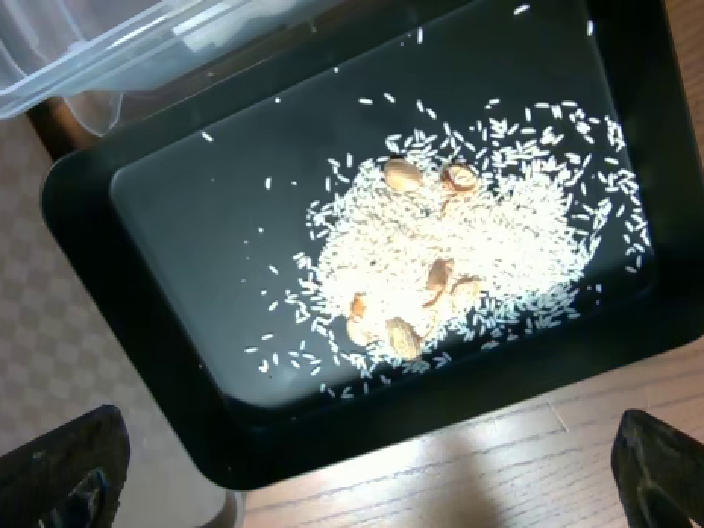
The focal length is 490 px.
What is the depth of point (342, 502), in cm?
31.1
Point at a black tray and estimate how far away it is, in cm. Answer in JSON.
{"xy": [150, 220], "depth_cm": 25.6}
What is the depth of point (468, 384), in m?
0.261
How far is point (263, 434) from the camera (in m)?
0.290
